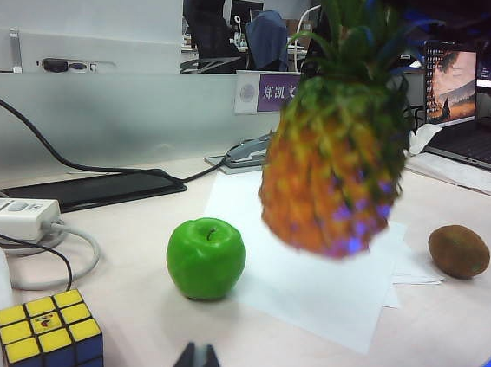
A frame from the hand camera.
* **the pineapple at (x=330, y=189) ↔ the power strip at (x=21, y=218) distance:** 0.34 m
